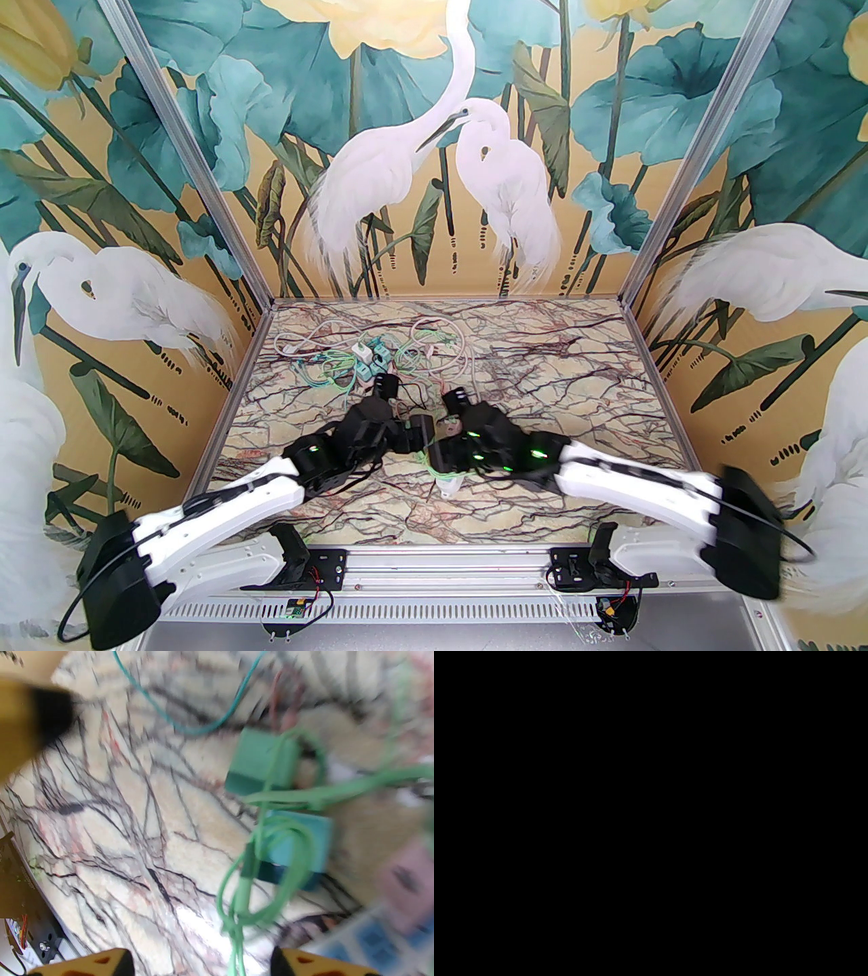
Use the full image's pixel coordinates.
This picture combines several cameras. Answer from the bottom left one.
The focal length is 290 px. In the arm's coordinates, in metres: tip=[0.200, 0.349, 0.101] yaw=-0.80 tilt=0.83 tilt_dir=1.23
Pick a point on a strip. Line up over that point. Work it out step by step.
Strip: pixel (391, 932)
Spot straight below the gripper: (278, 904)
Gap right in the picture ≈ 0.073 m
Gap up in the picture ≈ -0.017 m
Picture right, in the arm's axes = (cos(yaw), sin(yaw)) = (cos(-0.80), sin(-0.80)) = (0.697, -0.717)
Picture up, in the arm's axes = (-sin(yaw), cos(yaw)) = (0.717, 0.697)
Move = gap right × picture right + gap up × picture up = 0.073 × (0.697, -0.717) + (-0.017) × (0.717, 0.697) = (0.039, -0.064) m
Goal = tip + move = (0.200, 0.349) + (0.039, -0.064) = (0.239, 0.285) m
Length of the move = √(0.039² + (-0.064)²) = 0.075 m
Lined up before moving (within 0.02 m)? 0.075 ≥ 0.02, so no
